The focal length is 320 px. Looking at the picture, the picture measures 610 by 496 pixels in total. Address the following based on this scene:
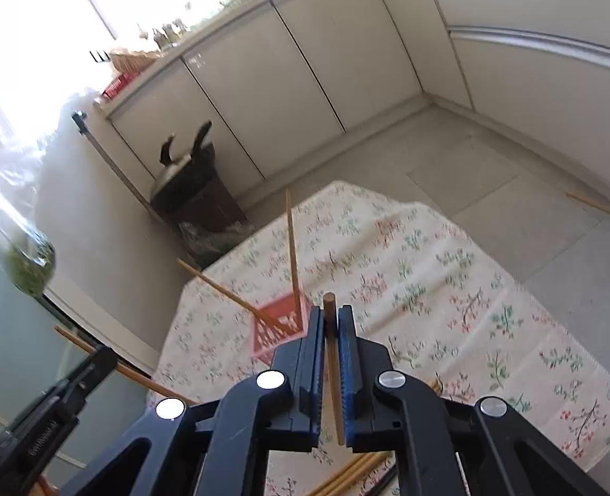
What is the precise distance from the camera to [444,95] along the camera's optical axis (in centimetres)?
108.1

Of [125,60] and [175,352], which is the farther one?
[125,60]

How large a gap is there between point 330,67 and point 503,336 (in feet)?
3.86

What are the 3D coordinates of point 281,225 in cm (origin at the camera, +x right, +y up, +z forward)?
(-4.9, 4.7, 67.2)

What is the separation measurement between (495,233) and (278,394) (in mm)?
780

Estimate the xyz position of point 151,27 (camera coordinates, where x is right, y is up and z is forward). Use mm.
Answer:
(-883, 1204, 1340)

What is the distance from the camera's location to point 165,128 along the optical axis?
1165 mm

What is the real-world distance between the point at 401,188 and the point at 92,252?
95.8cm

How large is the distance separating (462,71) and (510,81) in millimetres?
253

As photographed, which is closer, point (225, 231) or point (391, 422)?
point (391, 422)

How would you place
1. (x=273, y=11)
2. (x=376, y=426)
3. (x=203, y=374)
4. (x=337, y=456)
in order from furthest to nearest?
1. (x=273, y=11)
2. (x=203, y=374)
3. (x=337, y=456)
4. (x=376, y=426)

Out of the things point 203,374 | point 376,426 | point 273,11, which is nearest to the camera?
point 376,426

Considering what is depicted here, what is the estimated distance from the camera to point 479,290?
1.148ft

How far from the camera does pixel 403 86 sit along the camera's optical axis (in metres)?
1.22

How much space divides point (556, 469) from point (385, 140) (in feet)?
4.50

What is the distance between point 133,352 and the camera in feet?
1.97

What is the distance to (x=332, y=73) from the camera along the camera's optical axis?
3.784 ft

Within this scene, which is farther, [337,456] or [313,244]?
[313,244]

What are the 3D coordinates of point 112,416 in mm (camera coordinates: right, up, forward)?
(-377, -324, 481)

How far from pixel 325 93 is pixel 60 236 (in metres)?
1.07

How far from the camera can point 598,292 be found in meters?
0.44

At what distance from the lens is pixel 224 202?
1.19 m

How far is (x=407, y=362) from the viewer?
343 mm
